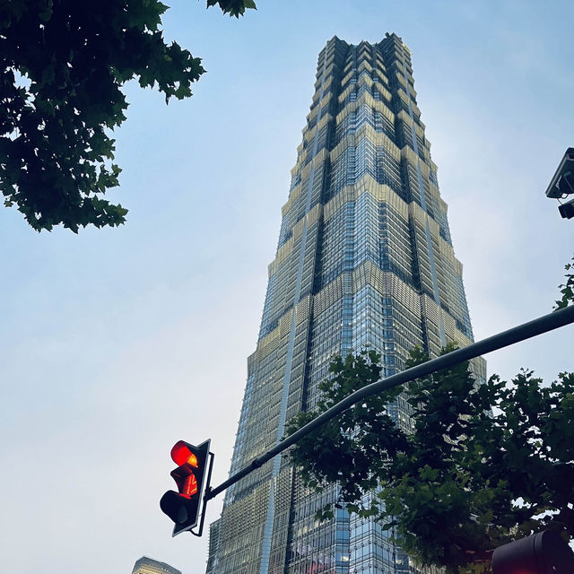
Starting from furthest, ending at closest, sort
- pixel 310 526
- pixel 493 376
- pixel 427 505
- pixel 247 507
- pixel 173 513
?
pixel 247 507, pixel 310 526, pixel 493 376, pixel 427 505, pixel 173 513

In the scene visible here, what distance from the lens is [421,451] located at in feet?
39.6

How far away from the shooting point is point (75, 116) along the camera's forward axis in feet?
26.1

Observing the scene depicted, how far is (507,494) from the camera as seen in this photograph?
10555mm

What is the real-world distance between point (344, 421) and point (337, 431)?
0.36 meters

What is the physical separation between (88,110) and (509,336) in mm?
6527

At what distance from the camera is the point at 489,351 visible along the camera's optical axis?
4340mm

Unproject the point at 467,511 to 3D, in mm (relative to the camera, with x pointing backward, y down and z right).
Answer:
(-10242, 4317, 3473)

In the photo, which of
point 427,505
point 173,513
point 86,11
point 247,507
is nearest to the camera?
point 173,513

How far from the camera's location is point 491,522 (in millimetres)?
10836

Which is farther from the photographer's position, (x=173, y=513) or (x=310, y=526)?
(x=310, y=526)

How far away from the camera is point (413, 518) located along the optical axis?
1016 centimetres

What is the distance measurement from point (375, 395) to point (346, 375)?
118 centimetres

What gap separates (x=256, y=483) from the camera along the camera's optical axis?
247 feet

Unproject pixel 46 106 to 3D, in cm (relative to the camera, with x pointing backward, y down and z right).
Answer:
(-780, -264, -352)

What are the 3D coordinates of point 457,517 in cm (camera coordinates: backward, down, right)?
(-1016, 438, 326)

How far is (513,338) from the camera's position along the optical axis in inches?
165

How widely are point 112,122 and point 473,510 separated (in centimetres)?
970

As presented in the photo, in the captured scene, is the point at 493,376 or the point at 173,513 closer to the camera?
the point at 173,513

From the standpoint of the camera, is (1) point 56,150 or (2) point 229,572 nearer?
(1) point 56,150

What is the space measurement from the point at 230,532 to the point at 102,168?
76.5 meters

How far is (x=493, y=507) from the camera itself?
421 inches

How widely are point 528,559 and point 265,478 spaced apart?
7396 cm
